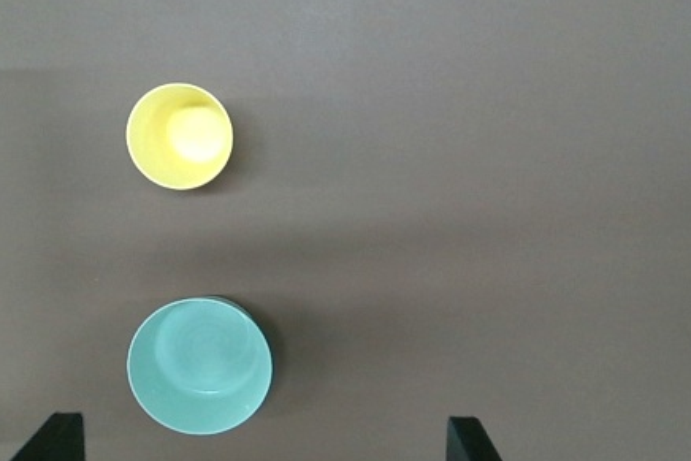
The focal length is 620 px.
Tell me how far into the scene the mint-green bowl @ column 198, row 360 sits, measured from the camera. Answer in cm. No need to be exact.

55 cm.

Quick check: the mint-green bowl @ column 198, row 360 wider than 5 cm?

Yes.

